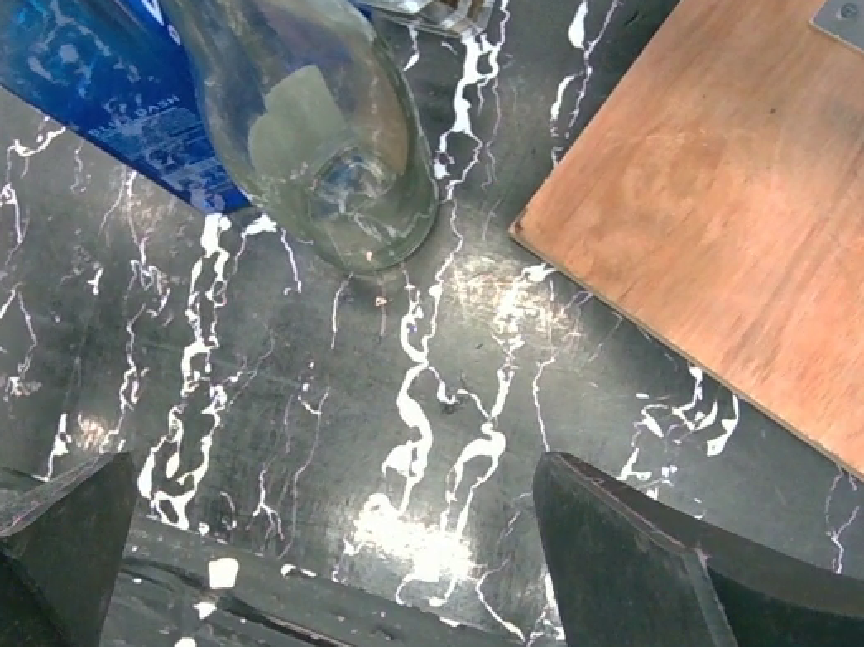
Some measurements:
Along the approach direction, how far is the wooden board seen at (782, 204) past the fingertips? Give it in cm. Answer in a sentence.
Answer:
Depth-wise, along the approach, the wooden board seen at (782, 204) lies in front of the fingers by 21.1cm.
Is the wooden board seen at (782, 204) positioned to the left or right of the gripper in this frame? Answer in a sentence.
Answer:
The lateral correction needed for the wooden board seen at (782, 204) is to the right.
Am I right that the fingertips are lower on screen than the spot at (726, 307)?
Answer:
Yes.
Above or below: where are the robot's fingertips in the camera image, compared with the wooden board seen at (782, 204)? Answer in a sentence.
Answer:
The robot's fingertips appear below the wooden board seen at (782, 204) in the camera image.
